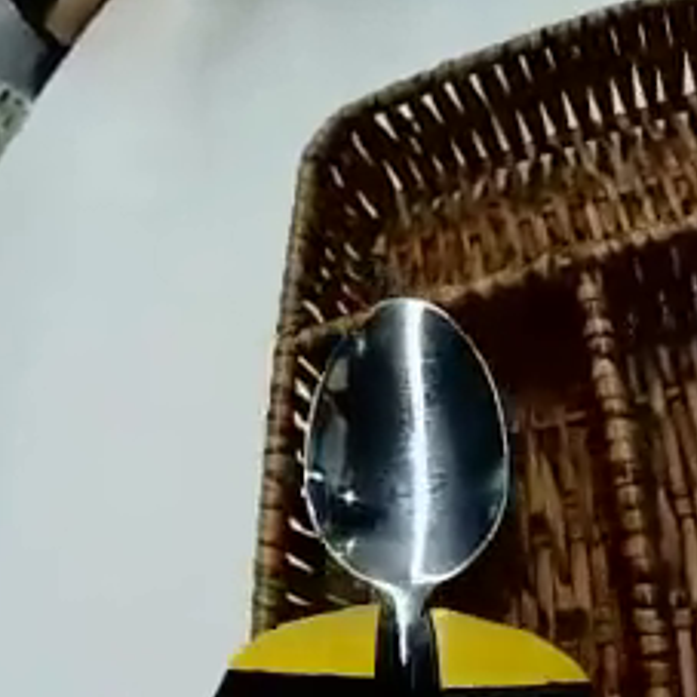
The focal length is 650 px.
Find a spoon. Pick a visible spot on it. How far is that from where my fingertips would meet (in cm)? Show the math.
Where the fingertips would meet: pixel (394, 541), depth ≈ 12.4 cm
Spoon: pixel (406, 489), depth ≈ 11.6 cm
Forward = object depth - fingertip depth = 11.6 - 12.4 = -0.8 cm
Right of the fingertips ≈ 0.2 cm
Down from the fingertips ≈ -1.4 cm
Distance = sqrt(forward^2 + right^2 + down^2) = sqrt((-0.8)^2 + 0.2^2 + (-1.4)^2) = 1.6 cm
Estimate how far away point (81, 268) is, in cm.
39.2
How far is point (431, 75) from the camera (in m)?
0.217
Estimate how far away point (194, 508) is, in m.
0.230
